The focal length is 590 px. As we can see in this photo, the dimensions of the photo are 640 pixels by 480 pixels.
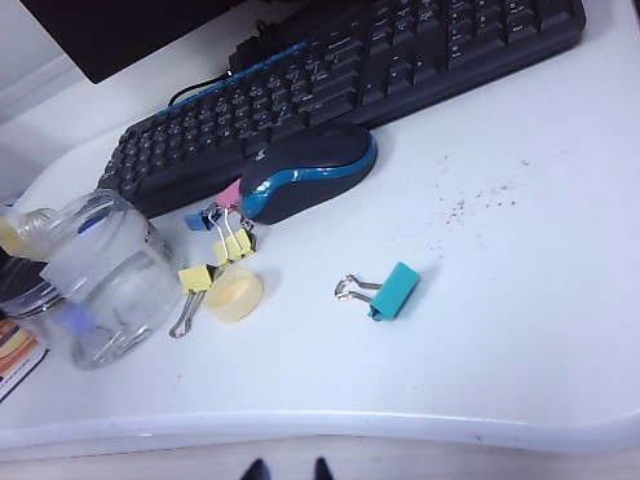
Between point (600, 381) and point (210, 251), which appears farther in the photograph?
point (210, 251)

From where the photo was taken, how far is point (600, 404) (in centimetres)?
18.7

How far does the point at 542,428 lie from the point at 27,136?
0.834 m

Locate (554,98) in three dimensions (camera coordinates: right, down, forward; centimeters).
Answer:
(12.8, -7.7, 31.6)

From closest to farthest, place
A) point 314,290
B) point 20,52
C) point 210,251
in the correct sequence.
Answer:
point 314,290
point 210,251
point 20,52

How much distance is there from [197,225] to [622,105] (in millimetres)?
289

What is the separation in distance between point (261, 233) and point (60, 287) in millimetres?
122

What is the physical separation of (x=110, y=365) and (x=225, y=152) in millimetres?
179

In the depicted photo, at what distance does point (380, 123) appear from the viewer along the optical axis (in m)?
0.395

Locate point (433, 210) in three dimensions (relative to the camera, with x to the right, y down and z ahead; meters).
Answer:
(0.060, -0.016, 0.305)

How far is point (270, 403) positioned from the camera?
0.271 m

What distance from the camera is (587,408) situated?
0.620ft

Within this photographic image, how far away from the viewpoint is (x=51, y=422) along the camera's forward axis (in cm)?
36.5

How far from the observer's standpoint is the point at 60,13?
1.877ft

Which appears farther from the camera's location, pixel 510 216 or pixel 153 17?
pixel 153 17

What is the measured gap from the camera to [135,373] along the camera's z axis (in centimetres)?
35.2

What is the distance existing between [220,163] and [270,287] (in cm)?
15.4

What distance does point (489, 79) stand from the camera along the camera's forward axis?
1.174 feet

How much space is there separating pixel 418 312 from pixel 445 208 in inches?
2.62

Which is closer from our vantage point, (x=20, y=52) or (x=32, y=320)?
(x=32, y=320)

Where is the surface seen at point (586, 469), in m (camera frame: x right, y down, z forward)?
(0.106, 0.091, 0.230)

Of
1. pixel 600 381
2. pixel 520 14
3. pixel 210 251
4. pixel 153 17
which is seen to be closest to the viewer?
pixel 600 381

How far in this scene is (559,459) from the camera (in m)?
0.238
